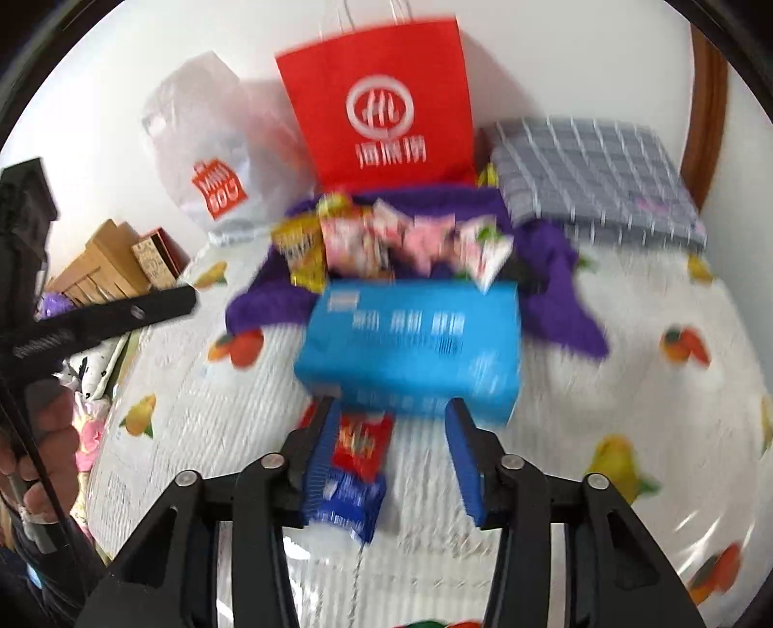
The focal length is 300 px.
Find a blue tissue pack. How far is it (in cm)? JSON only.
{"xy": [404, 347], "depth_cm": 19.2}
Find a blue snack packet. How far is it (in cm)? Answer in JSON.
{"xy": [350, 504], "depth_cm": 17.0}
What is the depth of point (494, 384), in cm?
16.8
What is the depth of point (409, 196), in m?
0.380
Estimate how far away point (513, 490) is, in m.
0.066
